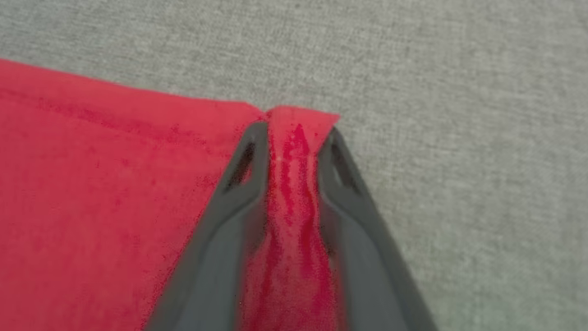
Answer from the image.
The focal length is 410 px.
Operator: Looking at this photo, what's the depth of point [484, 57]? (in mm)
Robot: 118 mm
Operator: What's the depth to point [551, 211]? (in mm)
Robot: 103 mm
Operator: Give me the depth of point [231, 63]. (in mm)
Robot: 113 mm
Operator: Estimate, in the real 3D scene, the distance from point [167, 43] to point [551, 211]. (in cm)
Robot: 11.4 cm
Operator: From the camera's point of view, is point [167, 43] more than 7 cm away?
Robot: Yes
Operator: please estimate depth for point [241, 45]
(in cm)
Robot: 11.5 cm
